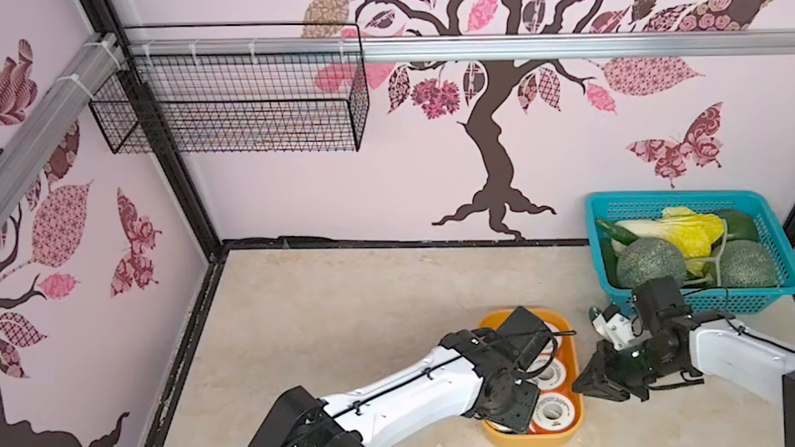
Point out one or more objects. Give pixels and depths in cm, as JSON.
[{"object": "teal plastic basket", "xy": [604, 205], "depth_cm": 118.3}]
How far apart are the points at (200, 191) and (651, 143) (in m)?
0.872
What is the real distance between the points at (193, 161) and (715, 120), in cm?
96.8
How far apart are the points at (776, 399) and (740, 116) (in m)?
0.662
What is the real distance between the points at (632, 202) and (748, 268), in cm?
26.2
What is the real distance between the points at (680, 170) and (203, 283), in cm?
97.9
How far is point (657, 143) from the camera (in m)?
1.128
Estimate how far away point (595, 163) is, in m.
1.146
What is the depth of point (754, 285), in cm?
103.8
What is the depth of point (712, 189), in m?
1.185
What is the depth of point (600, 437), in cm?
96.3
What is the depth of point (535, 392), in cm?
82.4
